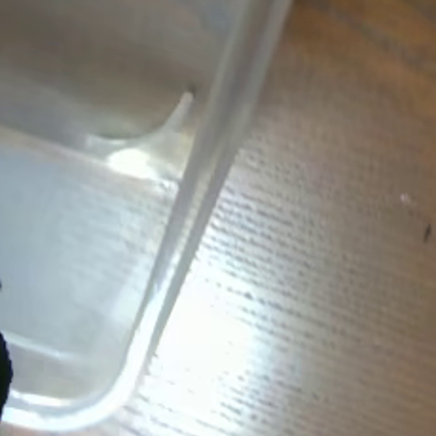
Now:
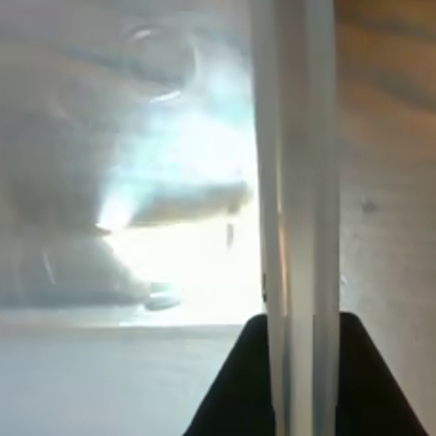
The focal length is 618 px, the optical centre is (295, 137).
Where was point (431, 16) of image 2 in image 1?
out of view
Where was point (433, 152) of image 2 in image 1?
out of view
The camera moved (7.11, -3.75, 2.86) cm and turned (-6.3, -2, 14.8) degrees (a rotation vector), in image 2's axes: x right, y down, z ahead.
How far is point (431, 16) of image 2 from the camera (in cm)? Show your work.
Match in image 1: out of view, so can't triangulate
Estimated depth ≈ 15.4 cm
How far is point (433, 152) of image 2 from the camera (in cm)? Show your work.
Match in image 1: out of view, so can't triangulate
Estimated depth ≈ 16.6 cm
